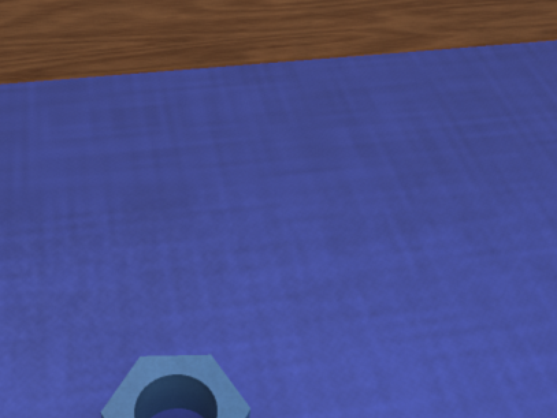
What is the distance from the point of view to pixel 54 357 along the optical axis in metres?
0.219

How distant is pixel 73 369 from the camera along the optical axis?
0.217m

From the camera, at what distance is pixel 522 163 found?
0.295 meters

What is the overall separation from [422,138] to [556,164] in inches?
1.93

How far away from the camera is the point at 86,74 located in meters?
0.717

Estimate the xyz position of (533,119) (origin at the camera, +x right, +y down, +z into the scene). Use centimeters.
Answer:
(9.9, -3.5, 31.4)

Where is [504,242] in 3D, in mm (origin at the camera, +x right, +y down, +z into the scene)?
(75, 11, 266)

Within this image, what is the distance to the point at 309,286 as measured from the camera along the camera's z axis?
0.246 meters

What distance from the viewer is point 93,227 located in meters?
0.255

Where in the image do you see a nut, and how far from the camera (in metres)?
(163, 394), 0.205 metres

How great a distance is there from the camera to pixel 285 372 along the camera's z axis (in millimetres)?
223

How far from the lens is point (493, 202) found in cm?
27.9
